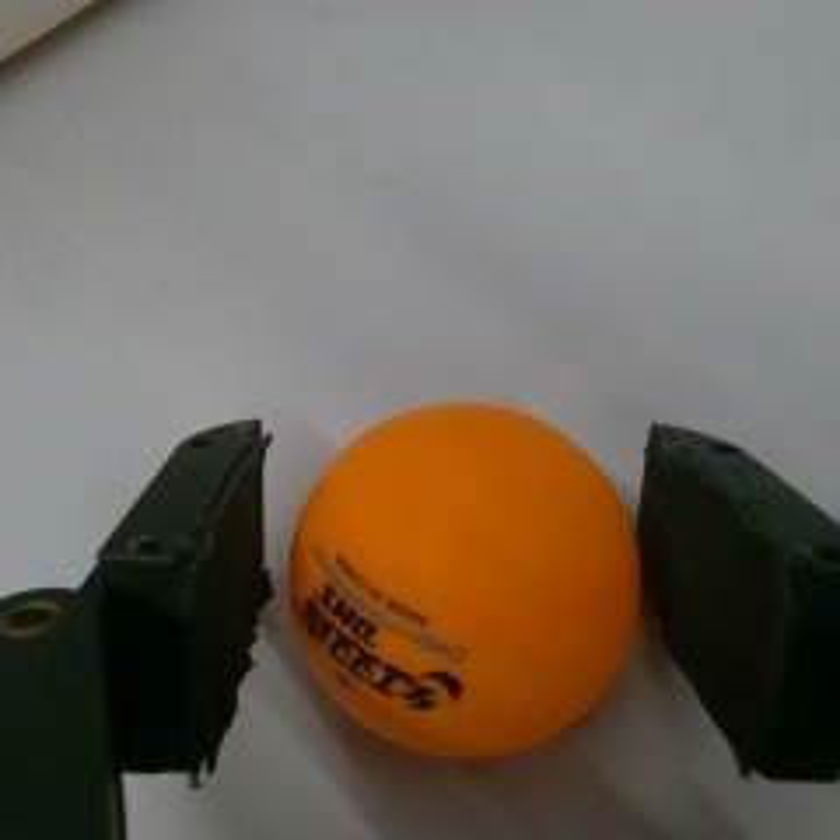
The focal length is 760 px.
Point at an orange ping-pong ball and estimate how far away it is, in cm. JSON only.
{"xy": [460, 579], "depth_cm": 7.3}
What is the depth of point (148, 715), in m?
0.066
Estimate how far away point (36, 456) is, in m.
0.124
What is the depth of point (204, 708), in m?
0.069
